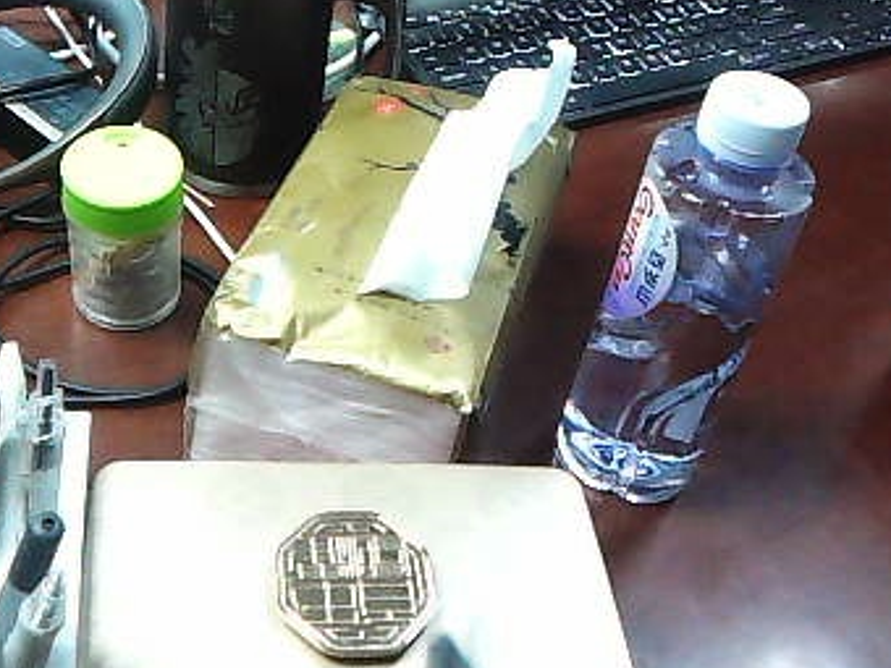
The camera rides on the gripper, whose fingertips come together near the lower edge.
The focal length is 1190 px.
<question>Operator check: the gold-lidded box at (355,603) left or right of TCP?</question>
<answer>Pretty sure it's right.</answer>
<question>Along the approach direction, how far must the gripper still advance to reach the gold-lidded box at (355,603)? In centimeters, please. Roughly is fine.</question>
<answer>About 16 centimeters along the axis.</answer>
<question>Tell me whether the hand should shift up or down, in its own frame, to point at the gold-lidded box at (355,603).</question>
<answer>Go down.</answer>
